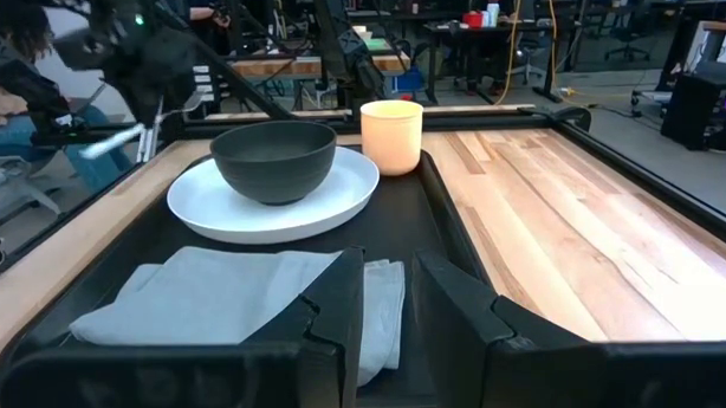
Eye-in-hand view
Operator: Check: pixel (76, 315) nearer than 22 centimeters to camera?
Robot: No
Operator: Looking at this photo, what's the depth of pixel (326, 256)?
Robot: 36.1 centimeters
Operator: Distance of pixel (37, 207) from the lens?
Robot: 222.5 centimeters
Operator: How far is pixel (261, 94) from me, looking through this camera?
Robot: 70.4 centimeters
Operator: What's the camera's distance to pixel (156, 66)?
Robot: 48.7 centimeters
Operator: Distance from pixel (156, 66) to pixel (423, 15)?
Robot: 397.9 centimeters
